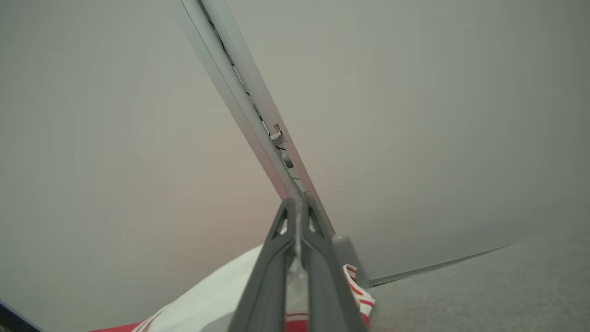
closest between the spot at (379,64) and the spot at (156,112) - the spot at (379,64)
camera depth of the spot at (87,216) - 43.8 cm
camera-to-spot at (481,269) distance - 17.1 cm
